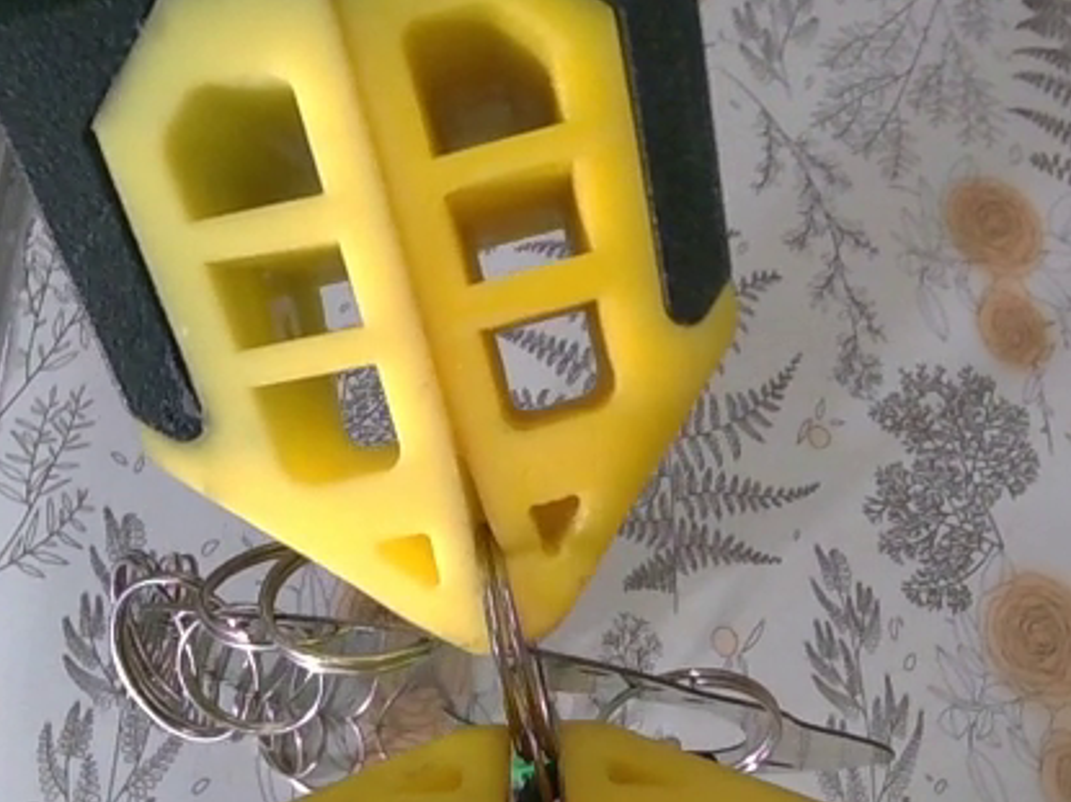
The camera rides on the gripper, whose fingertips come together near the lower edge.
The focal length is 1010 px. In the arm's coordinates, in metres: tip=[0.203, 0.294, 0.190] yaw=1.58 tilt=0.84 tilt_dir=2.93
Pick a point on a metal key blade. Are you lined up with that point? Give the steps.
Metal key blade: at (801, 736)
Where the gripper would land, going straight down: (366, 786)
Offset right in the picture ≈ 0.120 m
Offset up in the picture ≈ 0.011 m
Picture right, in the arm's axes = (cos(yaw), sin(yaw)) = (cos(1.58), sin(1.58)) = (-0.009, 1.000)
Picture up, in the arm's axes = (-sin(yaw), cos(yaw)) = (-1.000, -0.009)
Move = offset right × picture right + offset up × picture up = 0.120 × (-0.009, 1.000) + 0.011 × (-1.000, -0.009) = (-0.012, 0.120) m
Target = tip + move = (0.203, 0.294) + (-0.012, 0.120) = (0.191, 0.414) m
Distance to move = √((-0.012)² + 0.120²) = 0.121 m
Lined up (within 0.02 m)? 0.121 ≥ 0.02, so no
